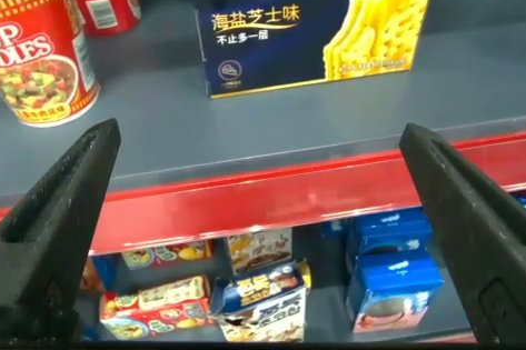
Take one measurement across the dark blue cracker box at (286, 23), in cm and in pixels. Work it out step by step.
Physical size ≈ 16.6 cm
Endpoints: (196, 23), (423, 23)
Size in pixels = 423 − 196 = 227 px
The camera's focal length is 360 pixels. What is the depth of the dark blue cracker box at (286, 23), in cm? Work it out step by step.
Distance from the camera = focal length × physical size ÷ size in pixels = 360 × 16.6 ÷ 227 = 26.3 cm
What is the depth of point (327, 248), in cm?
64.9
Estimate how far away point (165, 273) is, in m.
0.647
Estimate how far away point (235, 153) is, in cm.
23.8
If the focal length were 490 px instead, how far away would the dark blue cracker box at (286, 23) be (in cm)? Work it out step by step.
Distance from the camera = focal length × physical size ÷ size in pixels = 490 × 16.6 ÷ 227 = 35.8 cm
